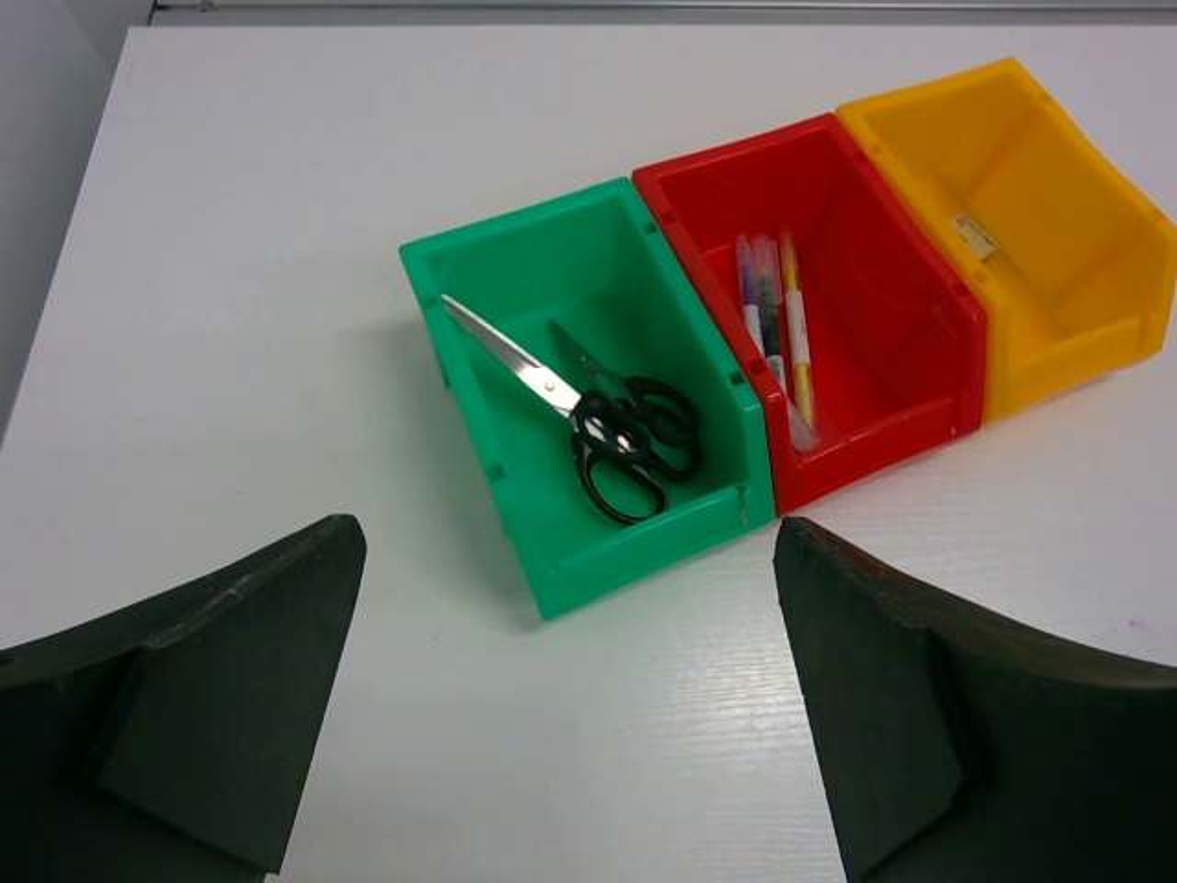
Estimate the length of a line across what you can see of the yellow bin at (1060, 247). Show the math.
True span ~ 17.3 cm
Edges: (958, 74), (1104, 371)
Span in pixels = sqrt((1104 - 958)**2 + (371 - 74)**2) = 331 px
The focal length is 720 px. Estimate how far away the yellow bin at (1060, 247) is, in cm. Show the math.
Depth = focal length * true span / span in pixels = 720 * 17.3 / 331 = 37.6 cm
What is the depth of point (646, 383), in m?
0.354
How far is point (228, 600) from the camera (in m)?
0.097
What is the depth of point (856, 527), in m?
0.361
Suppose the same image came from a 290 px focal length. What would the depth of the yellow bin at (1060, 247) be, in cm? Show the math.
Depth = focal length * true span / span in pixels = 290 * 17.3 / 331 = 15.2 cm
